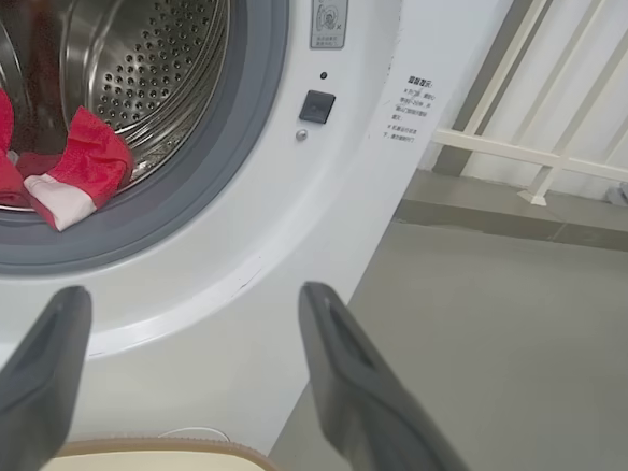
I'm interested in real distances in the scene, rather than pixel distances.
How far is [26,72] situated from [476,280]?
1163mm

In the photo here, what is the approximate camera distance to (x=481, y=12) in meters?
0.388

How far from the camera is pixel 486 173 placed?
184.4 centimetres

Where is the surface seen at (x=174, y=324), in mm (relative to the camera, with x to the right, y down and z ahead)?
(-117, 77, 431)

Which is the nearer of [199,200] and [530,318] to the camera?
[199,200]

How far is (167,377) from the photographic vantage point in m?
0.458

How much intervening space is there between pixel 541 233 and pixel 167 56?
1.442 metres

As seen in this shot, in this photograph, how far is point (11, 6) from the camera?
569 mm

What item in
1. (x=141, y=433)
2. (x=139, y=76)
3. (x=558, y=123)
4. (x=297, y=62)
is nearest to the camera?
(x=297, y=62)

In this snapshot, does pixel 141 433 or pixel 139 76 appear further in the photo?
pixel 139 76

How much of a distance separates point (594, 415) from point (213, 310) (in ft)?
3.026

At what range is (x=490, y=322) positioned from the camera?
1.262 m

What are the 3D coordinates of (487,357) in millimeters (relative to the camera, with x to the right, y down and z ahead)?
(335, 245, 1127)

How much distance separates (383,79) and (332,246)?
0.138 meters

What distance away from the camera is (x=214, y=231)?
0.417 meters

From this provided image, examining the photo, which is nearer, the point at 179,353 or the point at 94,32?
the point at 179,353

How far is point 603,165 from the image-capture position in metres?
1.859

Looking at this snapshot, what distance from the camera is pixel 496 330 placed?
123.5cm

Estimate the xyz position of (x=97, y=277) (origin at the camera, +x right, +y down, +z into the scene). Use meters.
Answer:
(-0.171, 0.035, 0.393)

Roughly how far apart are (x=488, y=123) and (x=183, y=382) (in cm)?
147.8

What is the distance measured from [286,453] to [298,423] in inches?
2.45

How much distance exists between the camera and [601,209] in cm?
196.4

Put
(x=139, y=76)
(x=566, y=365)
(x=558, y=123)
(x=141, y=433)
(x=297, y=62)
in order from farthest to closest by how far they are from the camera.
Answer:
(x=558, y=123), (x=566, y=365), (x=139, y=76), (x=141, y=433), (x=297, y=62)
